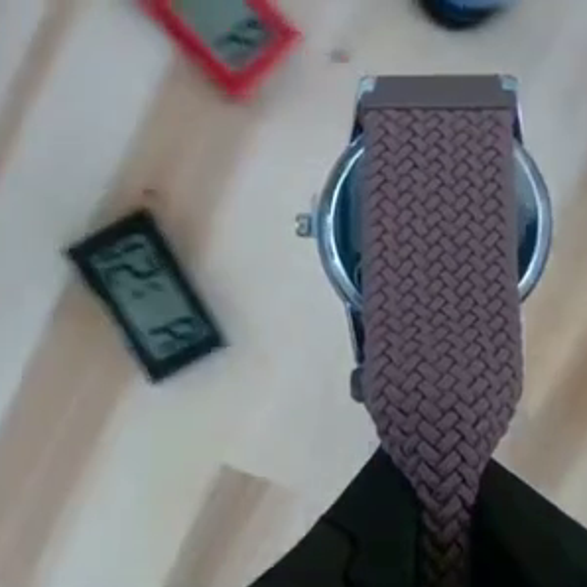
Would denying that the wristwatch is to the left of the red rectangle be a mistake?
No.
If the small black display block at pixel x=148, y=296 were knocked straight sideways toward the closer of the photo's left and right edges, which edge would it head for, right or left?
Left.
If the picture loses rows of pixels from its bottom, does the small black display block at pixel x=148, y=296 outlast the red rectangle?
No.
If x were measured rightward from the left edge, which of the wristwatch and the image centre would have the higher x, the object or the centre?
The object.
